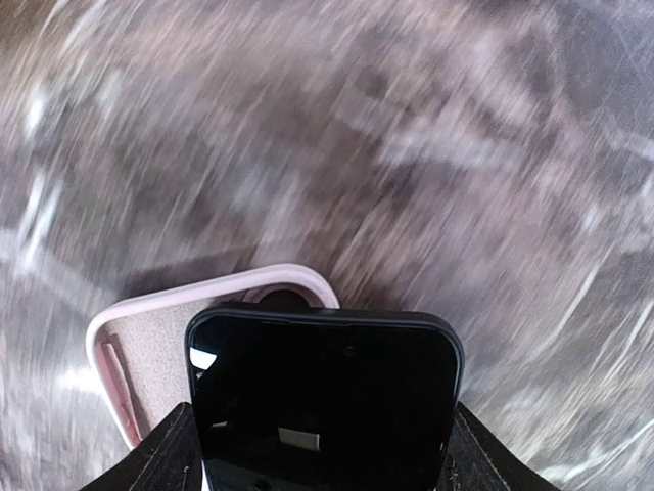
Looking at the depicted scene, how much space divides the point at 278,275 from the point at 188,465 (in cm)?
6.1

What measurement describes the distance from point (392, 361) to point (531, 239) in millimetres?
64

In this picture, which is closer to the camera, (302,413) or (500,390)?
(302,413)

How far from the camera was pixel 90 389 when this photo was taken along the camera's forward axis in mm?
98

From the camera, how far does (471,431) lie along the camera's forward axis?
7.4cm

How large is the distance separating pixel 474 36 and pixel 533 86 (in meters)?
0.026

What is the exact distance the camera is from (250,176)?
93mm

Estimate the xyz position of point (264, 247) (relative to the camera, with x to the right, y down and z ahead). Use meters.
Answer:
(-0.015, 0.000, 0.095)

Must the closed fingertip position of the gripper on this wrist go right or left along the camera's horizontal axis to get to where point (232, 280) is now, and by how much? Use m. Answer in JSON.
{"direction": "left", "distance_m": 0.024}

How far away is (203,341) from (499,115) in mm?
108

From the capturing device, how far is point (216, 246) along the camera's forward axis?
0.310 feet

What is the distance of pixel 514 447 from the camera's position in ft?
0.373

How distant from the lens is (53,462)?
0.336ft

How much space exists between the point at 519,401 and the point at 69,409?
0.171m

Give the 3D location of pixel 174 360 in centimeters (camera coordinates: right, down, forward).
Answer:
(-4.4, 3.5, 9.8)

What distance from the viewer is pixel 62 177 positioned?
0.088 meters

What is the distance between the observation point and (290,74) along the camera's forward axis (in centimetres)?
8.9

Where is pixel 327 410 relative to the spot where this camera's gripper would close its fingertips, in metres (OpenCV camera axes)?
(0.002, -0.010, -0.011)

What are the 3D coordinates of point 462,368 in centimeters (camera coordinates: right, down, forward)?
(3.6, 3.1, 7.9)

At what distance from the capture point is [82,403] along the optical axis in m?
0.099

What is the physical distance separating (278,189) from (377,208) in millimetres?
28

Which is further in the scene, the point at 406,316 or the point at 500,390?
the point at 500,390

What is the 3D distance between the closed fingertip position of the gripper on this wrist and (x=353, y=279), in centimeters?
4.4

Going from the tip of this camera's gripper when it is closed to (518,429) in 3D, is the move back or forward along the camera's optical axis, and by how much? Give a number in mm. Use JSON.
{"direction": "forward", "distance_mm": 19}
